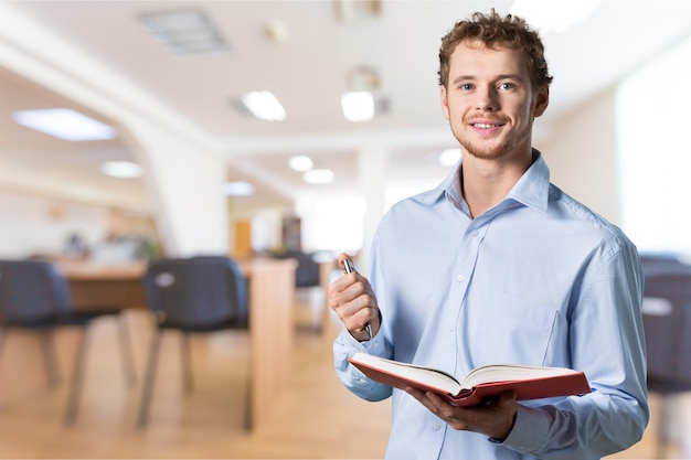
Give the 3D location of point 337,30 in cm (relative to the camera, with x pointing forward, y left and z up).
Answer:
(146, 3, 75)

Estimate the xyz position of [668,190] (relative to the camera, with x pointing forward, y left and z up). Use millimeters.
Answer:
(772, -636, 78)

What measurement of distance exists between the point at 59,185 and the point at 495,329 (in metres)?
10.0

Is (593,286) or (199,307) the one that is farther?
(199,307)

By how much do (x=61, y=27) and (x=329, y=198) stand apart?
2.05m

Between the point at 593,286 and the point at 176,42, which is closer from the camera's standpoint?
the point at 593,286

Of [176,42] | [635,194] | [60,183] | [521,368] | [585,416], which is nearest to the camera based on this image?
[521,368]

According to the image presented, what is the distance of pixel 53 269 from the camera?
194 cm

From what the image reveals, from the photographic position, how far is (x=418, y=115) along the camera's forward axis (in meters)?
1.00

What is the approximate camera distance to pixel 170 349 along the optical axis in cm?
299

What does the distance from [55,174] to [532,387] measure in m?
9.34

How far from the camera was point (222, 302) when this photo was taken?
6.19 feet

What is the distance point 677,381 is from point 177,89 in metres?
3.04

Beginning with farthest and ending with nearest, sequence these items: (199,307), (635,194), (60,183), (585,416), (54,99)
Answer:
(60,183)
(54,99)
(199,307)
(635,194)
(585,416)

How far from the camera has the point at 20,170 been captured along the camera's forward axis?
705 cm

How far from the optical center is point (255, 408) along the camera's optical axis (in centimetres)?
178

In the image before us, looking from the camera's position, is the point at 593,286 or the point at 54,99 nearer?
the point at 593,286

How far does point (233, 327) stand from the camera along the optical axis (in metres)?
1.95

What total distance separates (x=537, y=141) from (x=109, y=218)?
42.0ft

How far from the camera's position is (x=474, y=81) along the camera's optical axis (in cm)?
56

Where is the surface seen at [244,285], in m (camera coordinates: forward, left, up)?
(1.94, 0.50, -0.27)

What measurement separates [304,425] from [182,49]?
7.03 ft

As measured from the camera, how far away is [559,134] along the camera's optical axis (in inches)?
29.3
